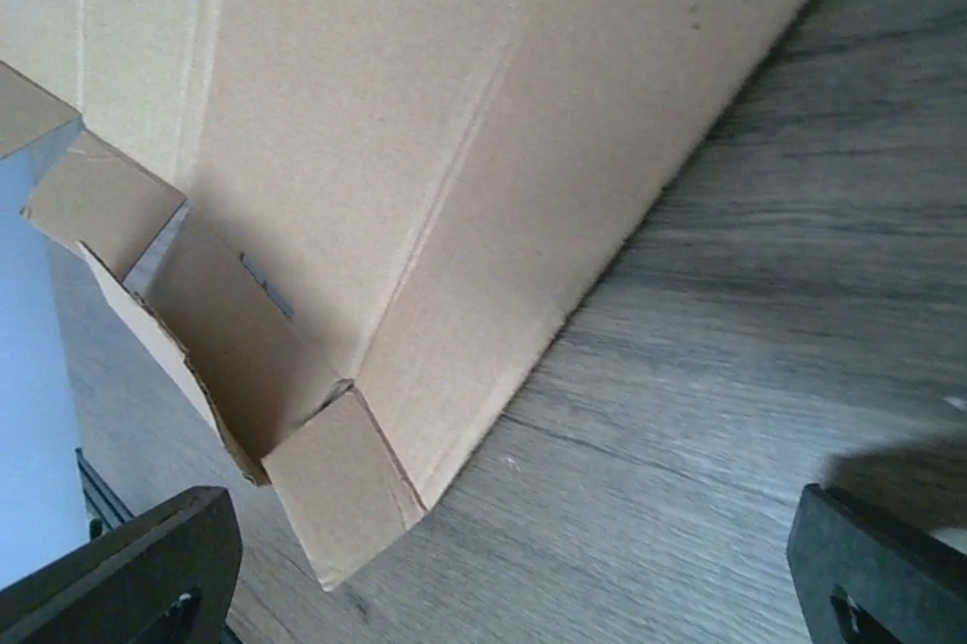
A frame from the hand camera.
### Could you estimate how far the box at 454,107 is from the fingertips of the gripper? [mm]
91 millimetres

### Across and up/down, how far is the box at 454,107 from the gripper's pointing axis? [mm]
left: 14 millimetres, up: 51 millimetres

